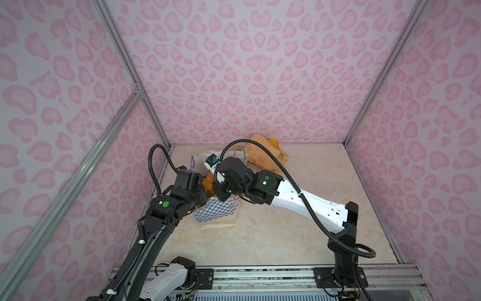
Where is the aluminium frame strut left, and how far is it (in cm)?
(134, 98), 87.7 cm
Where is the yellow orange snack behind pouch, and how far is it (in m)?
(272, 140), 1.178 m
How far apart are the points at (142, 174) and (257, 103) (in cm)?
72.8
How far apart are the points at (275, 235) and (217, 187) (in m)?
0.43
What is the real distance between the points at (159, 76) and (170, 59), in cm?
11.1
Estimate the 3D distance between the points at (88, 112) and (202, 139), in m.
0.63
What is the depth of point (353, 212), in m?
0.46
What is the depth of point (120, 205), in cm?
82.9
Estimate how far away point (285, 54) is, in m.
0.86
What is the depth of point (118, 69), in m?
0.82
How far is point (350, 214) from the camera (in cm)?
46.0
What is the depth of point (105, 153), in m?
0.69
